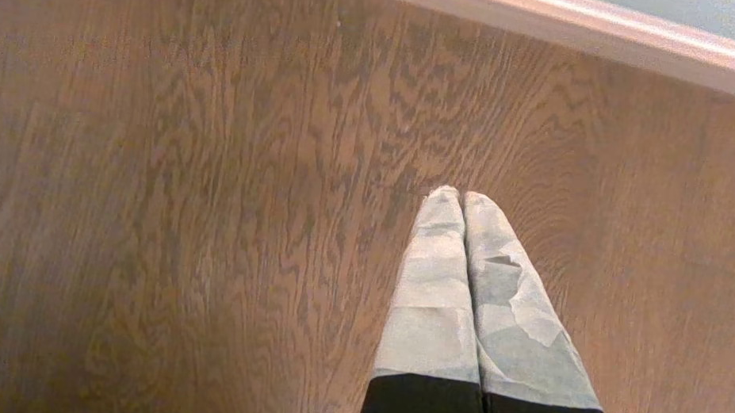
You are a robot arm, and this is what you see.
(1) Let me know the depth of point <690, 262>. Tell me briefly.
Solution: The z-distance from the camera to point <690, 262> is 64 cm.
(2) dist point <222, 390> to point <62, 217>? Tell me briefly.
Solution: The direct distance between point <222, 390> and point <62, 217> works out to 28 cm.
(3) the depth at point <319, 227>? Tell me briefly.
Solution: The range from the camera to point <319, 227> is 63 cm.
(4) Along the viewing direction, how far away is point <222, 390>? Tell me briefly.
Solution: The depth of point <222, 390> is 62 cm.
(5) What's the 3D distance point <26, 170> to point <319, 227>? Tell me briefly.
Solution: The distance from point <26, 170> to point <319, 227> is 35 cm.
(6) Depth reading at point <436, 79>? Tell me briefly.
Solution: In camera coordinates, point <436, 79> has a depth of 64 cm.
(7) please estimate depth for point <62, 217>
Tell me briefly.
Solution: The distance from the camera to point <62, 217> is 63 cm.
